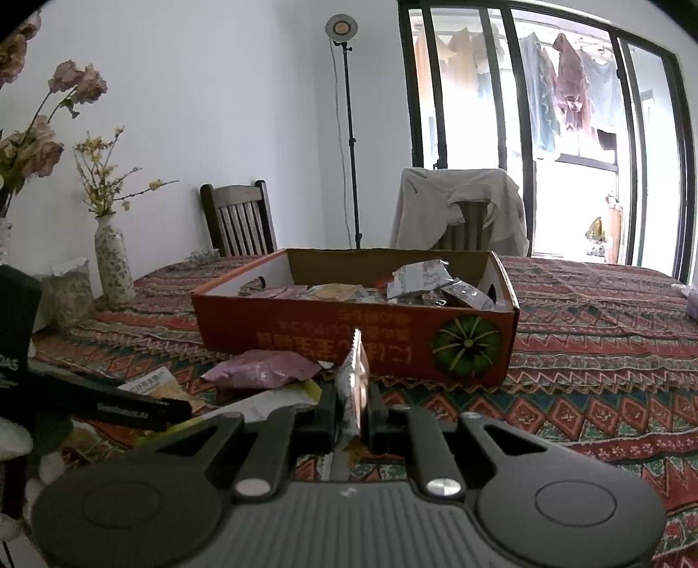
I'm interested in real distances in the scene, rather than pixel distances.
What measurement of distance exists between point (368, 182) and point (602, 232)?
3.041 meters

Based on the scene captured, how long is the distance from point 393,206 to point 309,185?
0.540 m

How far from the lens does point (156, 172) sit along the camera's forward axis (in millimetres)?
748

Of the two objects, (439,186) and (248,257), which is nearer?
(248,257)

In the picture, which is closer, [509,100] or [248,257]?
[248,257]

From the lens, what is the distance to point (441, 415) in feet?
0.763

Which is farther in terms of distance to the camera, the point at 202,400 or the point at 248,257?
the point at 248,257

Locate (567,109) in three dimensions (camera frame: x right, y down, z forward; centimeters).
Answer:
(210.0, -198.6, 212.0)

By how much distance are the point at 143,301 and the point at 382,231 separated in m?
1.641

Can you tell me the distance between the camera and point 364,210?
6.452ft

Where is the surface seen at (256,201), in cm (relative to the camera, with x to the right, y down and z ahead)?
(-39.0, -47.1, 125.0)

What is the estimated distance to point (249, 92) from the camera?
1.114 meters

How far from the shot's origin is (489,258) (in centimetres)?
41.9

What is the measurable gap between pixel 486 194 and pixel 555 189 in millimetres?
2621

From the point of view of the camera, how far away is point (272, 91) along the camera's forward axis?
4.185 feet

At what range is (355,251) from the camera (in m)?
0.489

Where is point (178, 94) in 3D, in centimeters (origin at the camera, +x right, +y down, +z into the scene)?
(-54.7, -70.4, 74.5)

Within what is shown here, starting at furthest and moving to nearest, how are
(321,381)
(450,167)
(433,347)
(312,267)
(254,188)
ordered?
1. (450,167)
2. (254,188)
3. (312,267)
4. (321,381)
5. (433,347)

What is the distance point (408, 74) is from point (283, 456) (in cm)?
227.8

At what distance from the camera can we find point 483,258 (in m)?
0.428

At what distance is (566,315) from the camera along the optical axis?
37.7 cm

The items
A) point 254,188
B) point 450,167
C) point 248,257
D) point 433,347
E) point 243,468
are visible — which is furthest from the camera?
point 450,167

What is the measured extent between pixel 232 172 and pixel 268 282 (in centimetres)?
86.6
